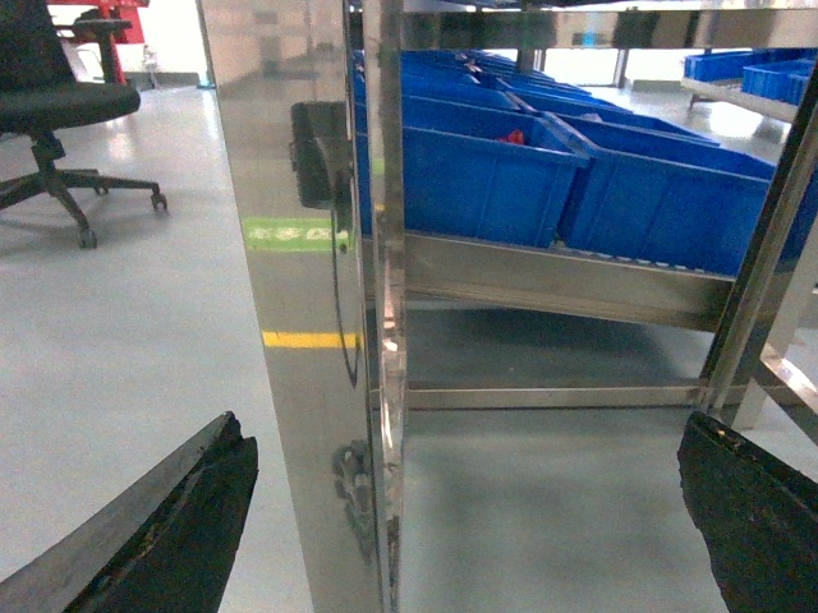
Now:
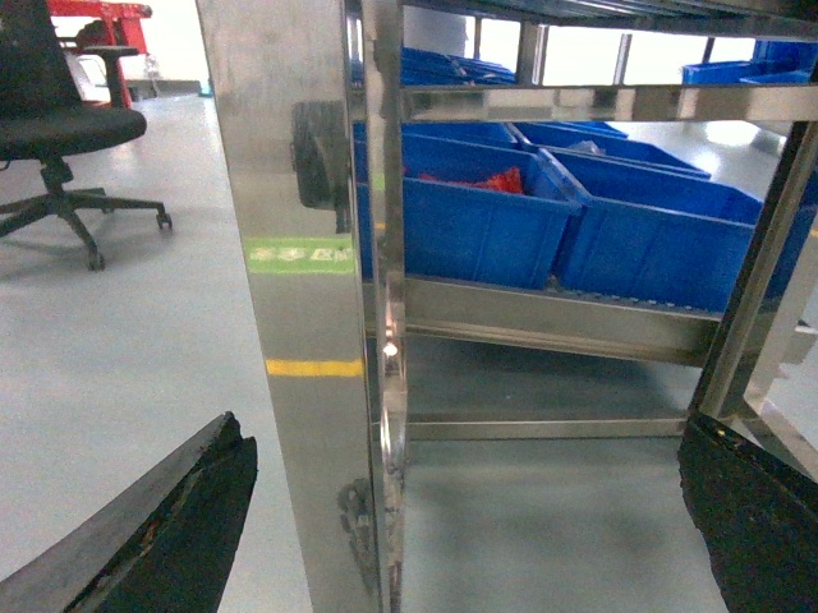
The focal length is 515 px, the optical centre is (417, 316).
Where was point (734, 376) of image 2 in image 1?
[748, 341]
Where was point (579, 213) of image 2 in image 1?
[587, 166]
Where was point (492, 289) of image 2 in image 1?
[496, 246]
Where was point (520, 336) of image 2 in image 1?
[525, 298]
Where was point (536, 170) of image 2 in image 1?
[540, 131]
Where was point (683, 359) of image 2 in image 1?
[695, 323]
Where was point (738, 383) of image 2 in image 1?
[752, 349]
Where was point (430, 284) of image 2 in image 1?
[431, 240]
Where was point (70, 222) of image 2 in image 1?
[63, 201]
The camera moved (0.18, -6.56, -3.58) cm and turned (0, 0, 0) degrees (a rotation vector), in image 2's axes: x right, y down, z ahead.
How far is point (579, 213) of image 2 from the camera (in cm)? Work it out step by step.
Match in image 1: (587, 166)
Lens distortion: small
Without the rotation = (587, 166) rotated by (0, 0, 0) degrees = (587, 166)
Disparity in y = 166 − 213 = -47 px
Pixels from centre = 166 − 316 = -150 px
Depth = (focal length × move down − pixels from centre × move ahead) ÷ disparity = (515 × (-6.56) − (-150) × (-3.58)) ÷ (-47) = (-3378.4 − 537) ÷ (-47) = -3915.4 ÷ (-47) = 83.3 cm
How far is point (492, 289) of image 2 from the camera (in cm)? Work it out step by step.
Match in image 1: (496, 246)
Lens distortion: small
Without the rotation = (496, 246) rotated by (0, 0, 0) degrees = (496, 246)
Disparity in y = 246 − 289 = -43 px
Pixels from centre = 246 − 316 = -70 px
Depth = (focal length × move down − pixels from centre × move ahead) ÷ disparity = (515 × (-6.56) − (-70) × (-3.58)) ÷ (-43) = (-3378.4 − 250.6) ÷ (-43) = -3629 ÷ (-43) = 84.4 cm
